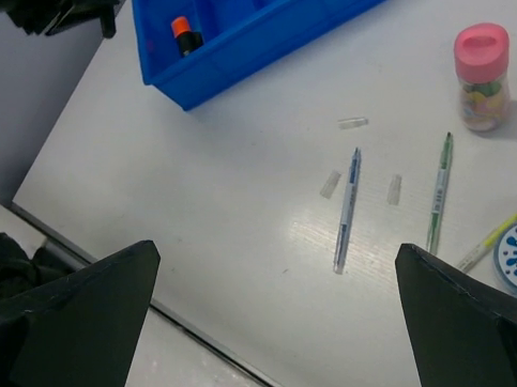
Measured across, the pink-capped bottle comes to 4.0 centimetres.
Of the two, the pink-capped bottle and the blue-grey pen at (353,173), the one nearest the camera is the pink-capped bottle.
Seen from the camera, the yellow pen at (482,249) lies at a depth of 39.6 centimetres.
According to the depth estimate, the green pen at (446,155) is 44.1 centimetres from the camera.
